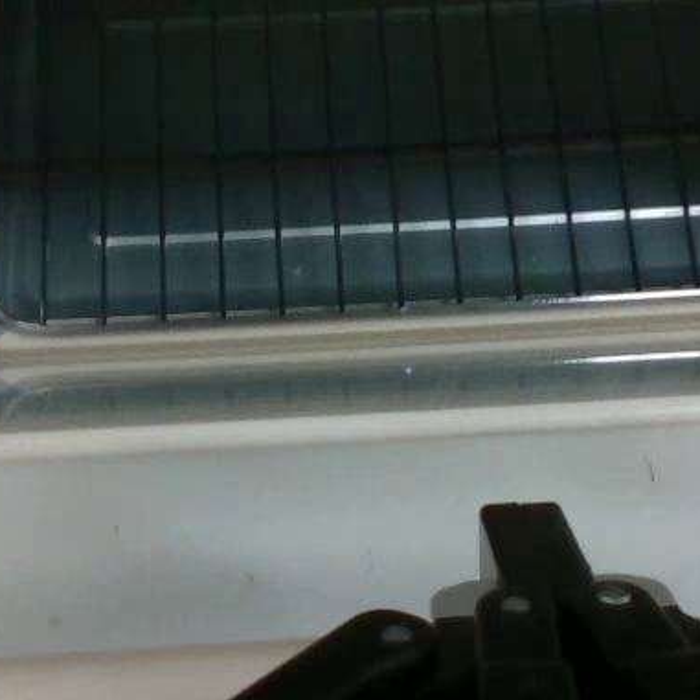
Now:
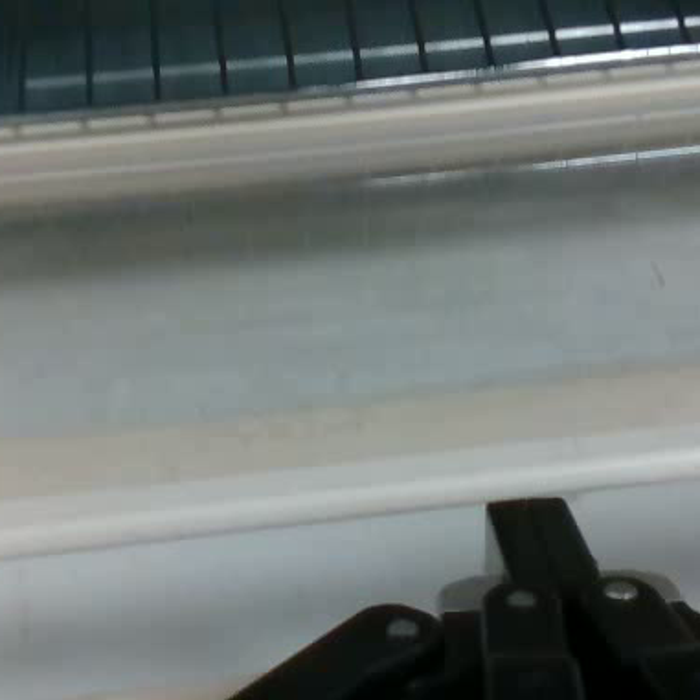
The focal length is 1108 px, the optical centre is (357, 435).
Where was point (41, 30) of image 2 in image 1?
[115, 182]
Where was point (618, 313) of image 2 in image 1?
[613, 503]
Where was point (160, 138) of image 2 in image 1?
[222, 339]
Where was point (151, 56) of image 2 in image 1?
[215, 215]
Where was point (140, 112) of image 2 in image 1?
[206, 323]
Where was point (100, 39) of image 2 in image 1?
[169, 194]
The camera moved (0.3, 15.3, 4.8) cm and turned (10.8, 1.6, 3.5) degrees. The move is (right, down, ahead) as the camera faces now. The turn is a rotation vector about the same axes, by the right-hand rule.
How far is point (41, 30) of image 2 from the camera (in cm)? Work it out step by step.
Same point in image 1: (115, 182)
Lens distortion: small
Corrected for the turn = (115, 182) rotated by (-10.8, -1.6, -3.5) degrees = (80, 410)
Shift in y = 410 − 30 = 380 px
Pixels from centre = 410 − 435 = -25 px
Depth = (focal length × move down − pixels from centre × move ahead) ÷ shift = (1108 × 15.3 − (-25) × 4.8) ÷ 380 = (16952.4 − (-120)) ÷ 380 = 17072.4 ÷ 380 = 44.9 cm
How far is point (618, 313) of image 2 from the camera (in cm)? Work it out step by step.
Same point in image 1: (613, 503)
Lens distortion: small
Corrected for the turn = (613, 503) rotated by (-10.8, -1.6, -3.5) degrees = (598, 701)
Shift in y = 701 − 313 = 388 px
Pixels from centre = 701 − 435 = 266 px
Depth = (focal length × move down − pixels from centre × move ahead) ÷ shift = (1108 × 15.3 − 266 × 4.8) ÷ 388 = (16952.4 − 1276.8) ÷ 388 = 15675.6 ÷ 388 = 40.4 cm
